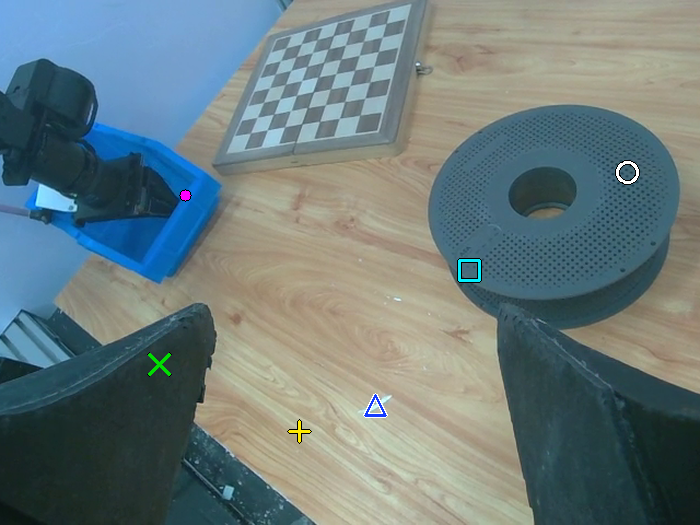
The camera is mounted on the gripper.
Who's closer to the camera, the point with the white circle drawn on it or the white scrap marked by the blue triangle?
Depth-wise, of the point with the white circle drawn on it and the white scrap marked by the blue triangle, the nearer is the point with the white circle drawn on it.

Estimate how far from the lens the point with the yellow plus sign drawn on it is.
As far as I can tell, the point with the yellow plus sign drawn on it is 449 millimetres from the camera.

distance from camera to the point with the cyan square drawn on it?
The point with the cyan square drawn on it sits 381 millimetres from the camera.

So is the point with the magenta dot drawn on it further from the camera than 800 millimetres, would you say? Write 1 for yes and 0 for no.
0

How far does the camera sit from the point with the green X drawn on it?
The point with the green X drawn on it lies at roughly 112 millimetres from the camera.

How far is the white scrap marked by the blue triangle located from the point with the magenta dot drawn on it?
The segment joining the white scrap marked by the blue triangle and the point with the magenta dot drawn on it has a length of 360 millimetres.

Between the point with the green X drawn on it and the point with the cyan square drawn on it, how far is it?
The Euclidean distance from the point with the cyan square drawn on it to the point with the green X drawn on it measures 305 millimetres.

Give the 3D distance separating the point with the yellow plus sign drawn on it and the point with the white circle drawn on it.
The 3D distance between the point with the yellow plus sign drawn on it and the point with the white circle drawn on it comes to 366 millimetres.

